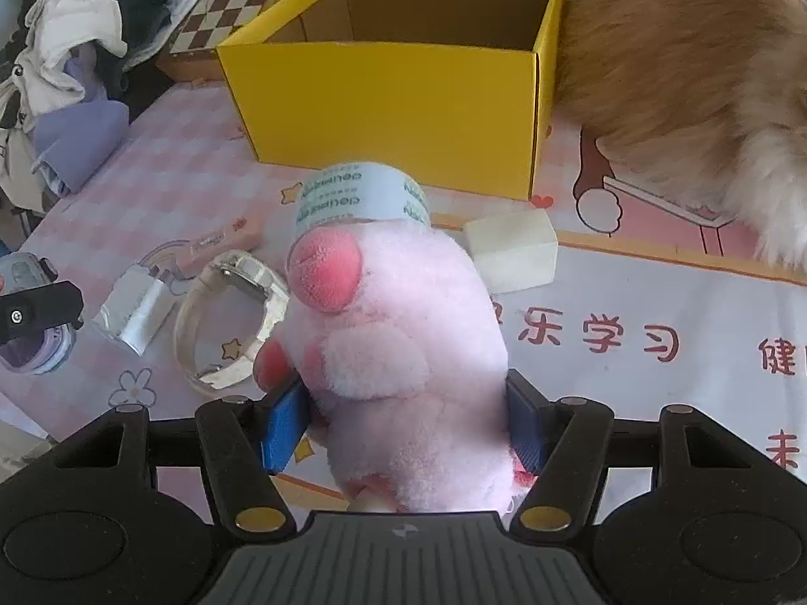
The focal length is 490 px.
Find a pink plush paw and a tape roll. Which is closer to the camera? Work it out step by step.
Pink plush paw: at (398, 338), depth ≈ 11.6 cm
Tape roll: at (360, 201), depth ≈ 24.4 cm
Comparison: 11.6 < 24.4
Answer: pink plush paw
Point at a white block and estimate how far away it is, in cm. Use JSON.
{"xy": [513, 250], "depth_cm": 26.6}
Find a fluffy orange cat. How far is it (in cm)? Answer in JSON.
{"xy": [743, 90], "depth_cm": 26.7}
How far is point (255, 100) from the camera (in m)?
0.358
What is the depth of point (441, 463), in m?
0.109
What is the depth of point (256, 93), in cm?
35.1
